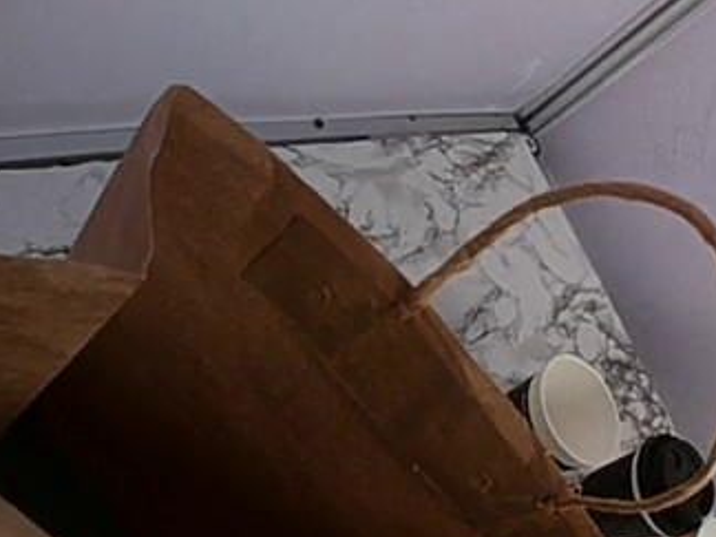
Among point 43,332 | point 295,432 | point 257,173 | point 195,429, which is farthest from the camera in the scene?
point 195,429

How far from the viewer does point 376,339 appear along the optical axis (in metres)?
0.218

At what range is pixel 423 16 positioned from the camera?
1.981 ft

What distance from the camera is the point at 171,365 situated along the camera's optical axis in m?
0.272

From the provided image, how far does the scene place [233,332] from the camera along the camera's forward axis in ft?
0.801

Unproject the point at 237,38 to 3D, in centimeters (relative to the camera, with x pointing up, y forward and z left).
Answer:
(16.8, 52.6, 8.9)

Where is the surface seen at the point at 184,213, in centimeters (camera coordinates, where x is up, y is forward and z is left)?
(1.6, 21.9, 5.2)

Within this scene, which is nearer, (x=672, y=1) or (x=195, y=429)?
(x=195, y=429)

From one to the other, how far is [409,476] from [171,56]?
37.8 cm

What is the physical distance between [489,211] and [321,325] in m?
0.572

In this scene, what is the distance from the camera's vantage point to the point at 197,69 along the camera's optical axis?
1.774 feet

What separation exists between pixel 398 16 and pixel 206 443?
41.6 cm

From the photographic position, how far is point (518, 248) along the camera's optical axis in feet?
2.525

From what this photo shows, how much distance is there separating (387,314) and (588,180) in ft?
2.479

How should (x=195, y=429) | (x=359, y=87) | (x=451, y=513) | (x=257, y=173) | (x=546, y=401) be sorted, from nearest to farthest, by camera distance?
(x=257, y=173) < (x=451, y=513) < (x=195, y=429) < (x=546, y=401) < (x=359, y=87)

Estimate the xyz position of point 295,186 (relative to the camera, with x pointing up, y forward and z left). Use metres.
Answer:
(0.022, 0.204, 0.017)

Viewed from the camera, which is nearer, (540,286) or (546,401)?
(546,401)

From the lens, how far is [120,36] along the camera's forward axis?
46.2 cm

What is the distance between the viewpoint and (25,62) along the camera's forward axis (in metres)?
0.440

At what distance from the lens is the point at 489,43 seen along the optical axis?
704mm

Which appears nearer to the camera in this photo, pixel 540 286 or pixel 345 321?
pixel 345 321

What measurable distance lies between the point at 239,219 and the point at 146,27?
311 millimetres
